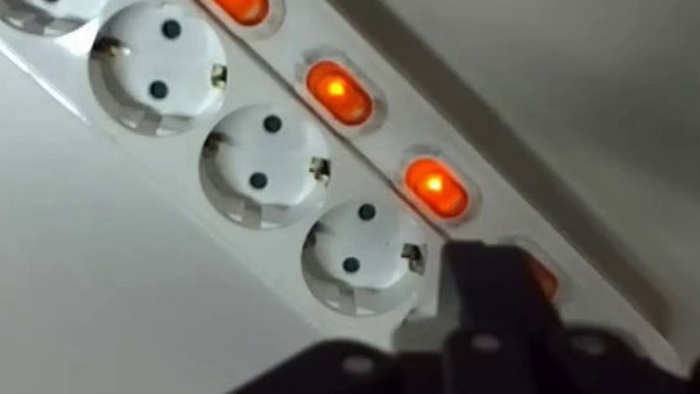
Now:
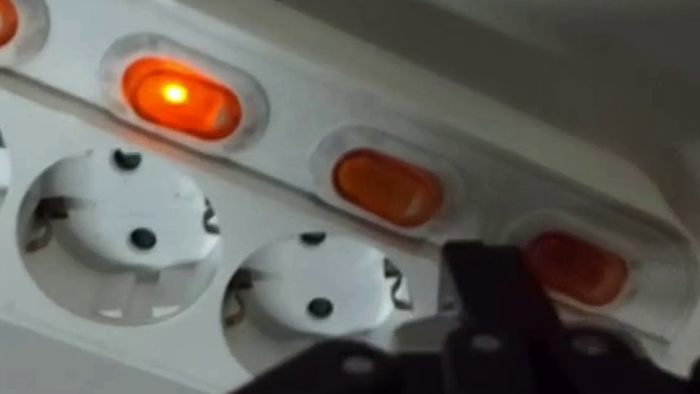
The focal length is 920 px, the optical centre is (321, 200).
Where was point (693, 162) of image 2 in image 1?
[688, 335]
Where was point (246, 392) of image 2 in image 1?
on the gripper
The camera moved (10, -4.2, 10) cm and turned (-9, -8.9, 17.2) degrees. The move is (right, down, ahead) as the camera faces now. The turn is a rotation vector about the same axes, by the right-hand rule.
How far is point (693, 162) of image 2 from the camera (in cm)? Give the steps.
Same point in image 1: (688, 335)
Lens distortion: small
Without the rotation = (688, 335) rotated by (9, 8.9, -17.2) degrees = (868, 51)
Parallax in x = 868 - 693 = 175 px
Pixels from centre = 868 - 321 = 547 px
Depth = (focal length * move right - pixels from centre * move ahead) / parallax = (920 * 10 - 547 * 10) / 175 = (9200 - 5470) / 175 = 3730 / 175 = 21.3 cm
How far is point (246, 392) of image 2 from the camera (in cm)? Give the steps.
Same point in image 1: it moves with the camera, so can't triangulate
Estimated depth ~ 11.5 cm
